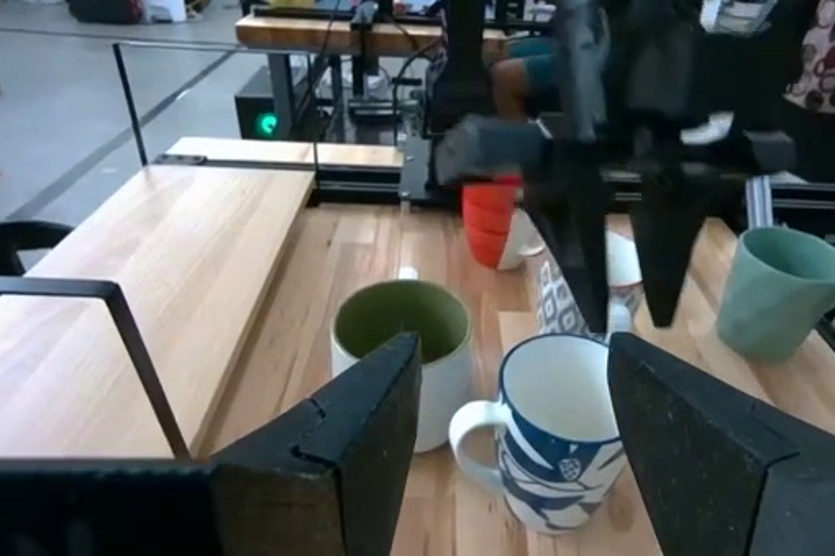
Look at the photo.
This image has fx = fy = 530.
**Can you see whether the blue-and-white mug seen at (560, 448) or the olive green mug seen at (793, 279) is farther from the camera?**
olive green mug

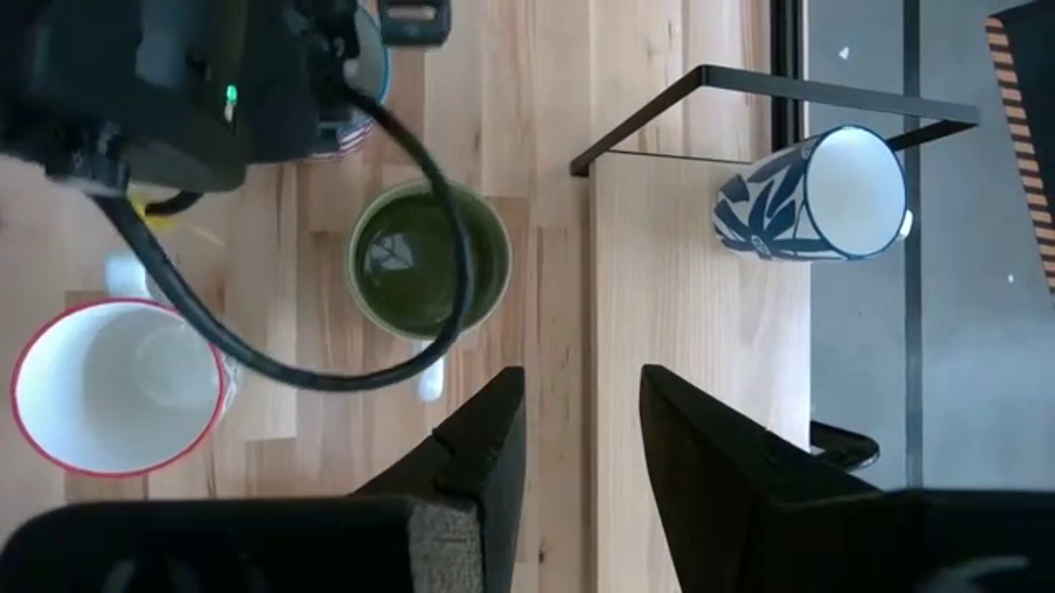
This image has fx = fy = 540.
**Can you see whether the patterned mug seen at (815, 205) or the olive green mug seen at (401, 246) is farther from the camera?**
olive green mug

